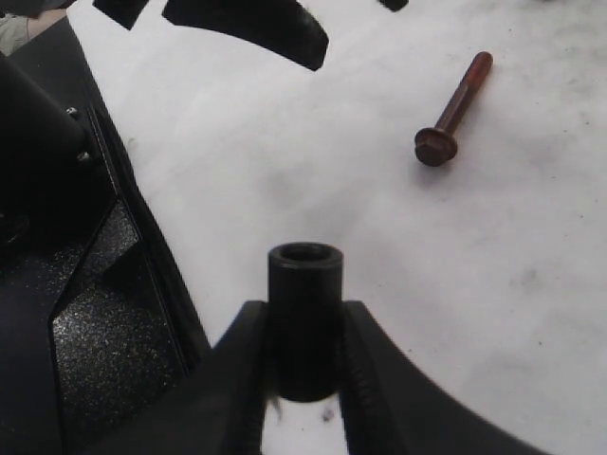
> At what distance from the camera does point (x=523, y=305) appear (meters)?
About 0.174 m.
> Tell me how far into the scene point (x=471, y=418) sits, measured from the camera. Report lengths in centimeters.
About 7.0 cm.
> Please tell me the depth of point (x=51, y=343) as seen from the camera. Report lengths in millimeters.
251 mm from the camera.
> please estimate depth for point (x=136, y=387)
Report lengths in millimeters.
Roughly 216 mm.
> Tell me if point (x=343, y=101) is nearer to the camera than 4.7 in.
no
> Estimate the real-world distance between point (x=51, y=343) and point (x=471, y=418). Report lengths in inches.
Straight line: 9.7 in.
